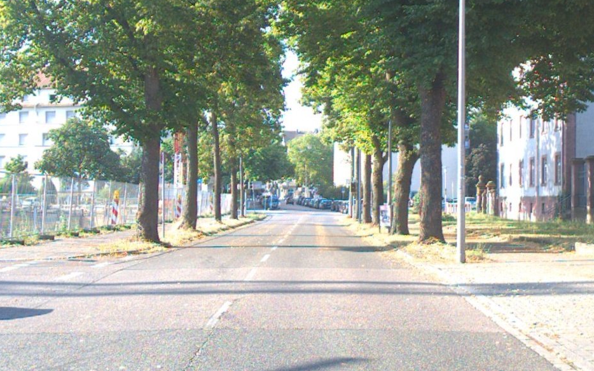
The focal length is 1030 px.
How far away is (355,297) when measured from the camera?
1402cm

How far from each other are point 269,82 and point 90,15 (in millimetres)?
27208

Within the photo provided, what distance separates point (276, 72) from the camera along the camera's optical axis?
57314 millimetres

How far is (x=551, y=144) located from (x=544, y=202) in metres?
4.27

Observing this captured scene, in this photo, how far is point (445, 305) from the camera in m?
13.2

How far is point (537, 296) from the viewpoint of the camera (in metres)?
14.0

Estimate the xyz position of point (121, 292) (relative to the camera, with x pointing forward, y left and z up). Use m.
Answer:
(15.76, 2.68, -1.56)

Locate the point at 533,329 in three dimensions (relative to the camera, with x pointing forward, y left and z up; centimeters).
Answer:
(1108, -257, -149)

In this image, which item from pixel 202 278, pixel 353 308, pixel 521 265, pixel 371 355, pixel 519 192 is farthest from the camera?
pixel 519 192

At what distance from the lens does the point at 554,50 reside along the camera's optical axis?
94.0 feet

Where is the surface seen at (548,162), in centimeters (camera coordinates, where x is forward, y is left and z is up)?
(6729, -1659, 147)

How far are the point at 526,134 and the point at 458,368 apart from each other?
2649 inches

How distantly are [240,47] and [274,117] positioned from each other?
3003 centimetres

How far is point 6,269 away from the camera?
20481 millimetres

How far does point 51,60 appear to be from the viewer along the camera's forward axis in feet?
103

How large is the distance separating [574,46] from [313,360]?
21917 mm

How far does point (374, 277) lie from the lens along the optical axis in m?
17.3

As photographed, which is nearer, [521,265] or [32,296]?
[32,296]

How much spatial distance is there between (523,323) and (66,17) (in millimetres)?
21433

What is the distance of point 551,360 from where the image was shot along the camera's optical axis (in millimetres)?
9081

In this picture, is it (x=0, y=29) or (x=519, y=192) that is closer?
(x=0, y=29)

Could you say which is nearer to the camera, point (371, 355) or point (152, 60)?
point (371, 355)

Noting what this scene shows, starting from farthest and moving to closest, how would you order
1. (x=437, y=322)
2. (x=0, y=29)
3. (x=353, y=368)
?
(x=0, y=29) → (x=437, y=322) → (x=353, y=368)
